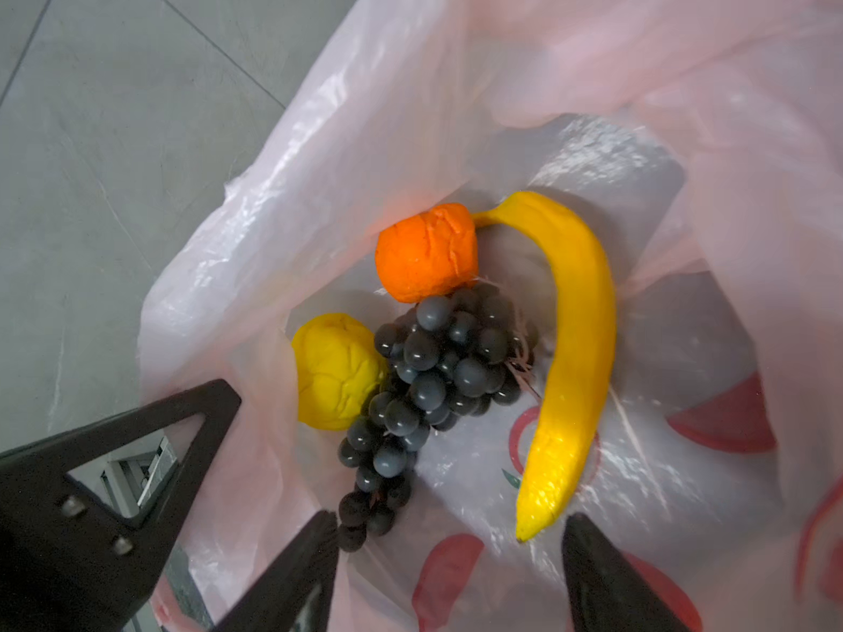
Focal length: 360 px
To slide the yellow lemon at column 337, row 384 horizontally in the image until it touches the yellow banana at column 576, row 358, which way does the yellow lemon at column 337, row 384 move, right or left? Right.
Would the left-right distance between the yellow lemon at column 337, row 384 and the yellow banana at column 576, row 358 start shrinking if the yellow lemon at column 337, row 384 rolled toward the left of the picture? No.
